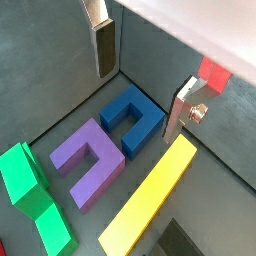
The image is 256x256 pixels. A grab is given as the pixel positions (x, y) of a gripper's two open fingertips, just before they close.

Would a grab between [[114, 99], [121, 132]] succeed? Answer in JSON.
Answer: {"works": true}

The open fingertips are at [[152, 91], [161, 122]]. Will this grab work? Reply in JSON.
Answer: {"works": false, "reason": "finger_hits_object"}

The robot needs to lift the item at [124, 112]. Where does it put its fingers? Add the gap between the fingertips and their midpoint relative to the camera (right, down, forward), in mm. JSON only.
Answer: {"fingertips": [[128, 127], [150, 152]], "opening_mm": 64, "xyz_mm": [30, 16, 329]}

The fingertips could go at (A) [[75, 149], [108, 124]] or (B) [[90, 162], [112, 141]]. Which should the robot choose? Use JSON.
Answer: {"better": "B", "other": "finger_hits_object"}

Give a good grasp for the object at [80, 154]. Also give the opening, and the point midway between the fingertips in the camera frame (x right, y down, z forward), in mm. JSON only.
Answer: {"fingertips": [[84, 166], [117, 137]], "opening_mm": 81, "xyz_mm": [-47, 33, 316]}

